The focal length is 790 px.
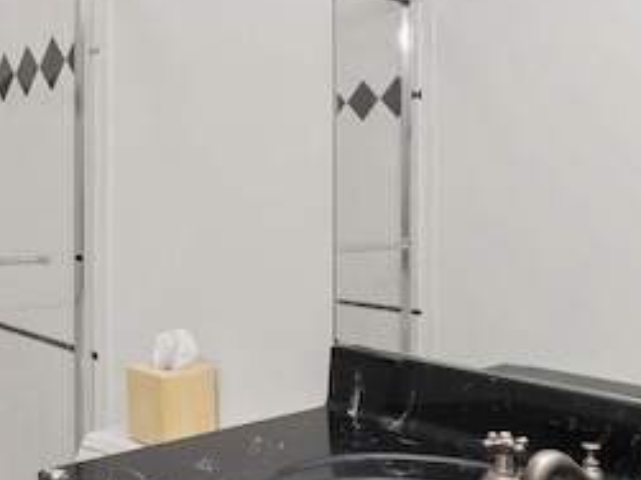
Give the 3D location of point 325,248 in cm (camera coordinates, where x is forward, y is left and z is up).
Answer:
(145, 0, -1)

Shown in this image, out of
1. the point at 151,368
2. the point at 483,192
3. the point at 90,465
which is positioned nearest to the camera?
the point at 90,465

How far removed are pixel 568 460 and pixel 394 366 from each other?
15.3 inches

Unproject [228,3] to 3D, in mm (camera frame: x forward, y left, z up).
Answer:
(1592, 191, 483)

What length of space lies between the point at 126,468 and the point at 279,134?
2.35ft

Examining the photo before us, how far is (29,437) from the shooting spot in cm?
213

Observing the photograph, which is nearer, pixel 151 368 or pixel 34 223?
pixel 151 368

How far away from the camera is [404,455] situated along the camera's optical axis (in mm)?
1152

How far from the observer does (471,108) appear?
1247 millimetres

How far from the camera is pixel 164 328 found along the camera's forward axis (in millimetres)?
1800

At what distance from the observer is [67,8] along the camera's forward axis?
6.56 feet

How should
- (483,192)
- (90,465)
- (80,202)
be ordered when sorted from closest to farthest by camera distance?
(90,465) → (483,192) → (80,202)

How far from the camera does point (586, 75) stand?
44.1 inches

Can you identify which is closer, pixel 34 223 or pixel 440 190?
pixel 440 190

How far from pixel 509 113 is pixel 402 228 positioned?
0.83 feet

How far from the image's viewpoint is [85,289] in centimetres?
201

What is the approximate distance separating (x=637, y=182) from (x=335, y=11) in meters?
0.58

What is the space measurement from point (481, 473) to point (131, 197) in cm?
110

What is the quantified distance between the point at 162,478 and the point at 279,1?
91 cm

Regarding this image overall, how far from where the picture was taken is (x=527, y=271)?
1.21m

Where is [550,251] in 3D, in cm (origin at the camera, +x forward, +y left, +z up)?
(118, -31, -1)

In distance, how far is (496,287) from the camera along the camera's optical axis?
1.24 meters

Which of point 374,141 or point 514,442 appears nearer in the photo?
point 514,442
